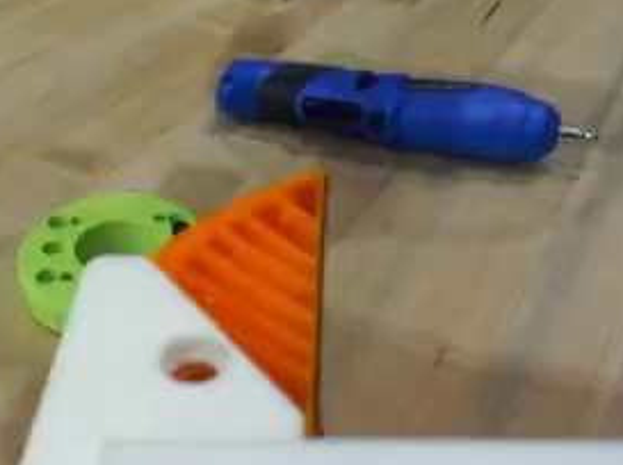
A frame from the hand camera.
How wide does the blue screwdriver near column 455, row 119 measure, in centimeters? Around 4.5 centimeters
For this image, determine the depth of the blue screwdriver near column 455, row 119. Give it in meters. Around 0.477 meters
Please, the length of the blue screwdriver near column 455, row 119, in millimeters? Around 240 millimeters
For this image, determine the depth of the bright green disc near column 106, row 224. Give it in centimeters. Around 40.5 centimeters
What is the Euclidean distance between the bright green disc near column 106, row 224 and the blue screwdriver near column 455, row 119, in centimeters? Around 20.4 centimeters
